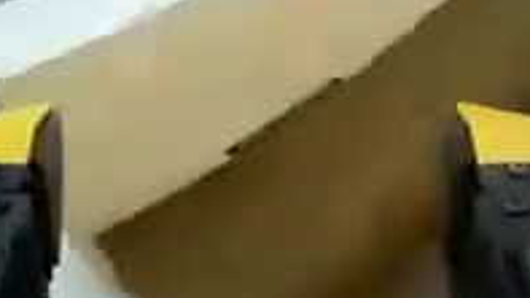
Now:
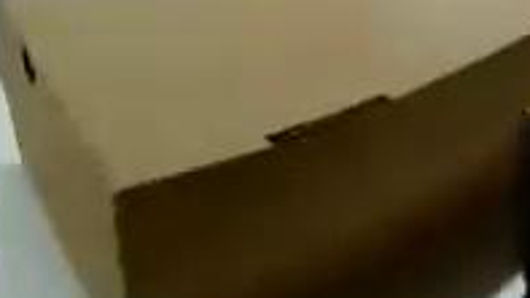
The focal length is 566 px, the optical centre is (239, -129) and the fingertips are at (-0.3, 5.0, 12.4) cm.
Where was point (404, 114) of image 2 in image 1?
[366, 88]
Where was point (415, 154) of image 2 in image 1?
[389, 129]
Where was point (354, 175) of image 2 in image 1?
[331, 164]
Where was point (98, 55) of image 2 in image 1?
[96, 111]
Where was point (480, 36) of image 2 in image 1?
out of view
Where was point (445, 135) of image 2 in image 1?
[417, 101]
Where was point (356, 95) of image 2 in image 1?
[312, 86]
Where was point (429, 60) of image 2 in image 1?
[387, 26]
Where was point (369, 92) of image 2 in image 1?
[325, 79]
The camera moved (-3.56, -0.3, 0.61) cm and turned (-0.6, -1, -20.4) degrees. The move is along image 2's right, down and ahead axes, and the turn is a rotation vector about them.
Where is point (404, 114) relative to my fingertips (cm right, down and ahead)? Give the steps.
Match in image 1: (366, 88)
Lens distortion: too large to triangulate
Depth: about 15.2 cm
Right of the camera: about 4.9 cm
Down from the camera: about 7.2 cm
Offset = (right, down, depth) - fingertips = (4.9, 7.2, 15.2) - (-0.3, 5.0, 12.4) = (5.2, 2.2, 2.8) cm
Between the fingers? no
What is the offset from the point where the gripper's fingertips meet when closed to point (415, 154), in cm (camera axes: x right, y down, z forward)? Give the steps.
Match in image 1: (389, 129)
Lens distortion: too large to triangulate
Depth: about 16.0 cm
Right of the camera: about 5.7 cm
Down from the camera: about 9.2 cm
Offset = (right, down, depth) - fingertips = (5.7, 9.2, 16.0) - (-0.3, 5.0, 12.4) = (6.0, 4.2, 3.6) cm
Between the fingers? no
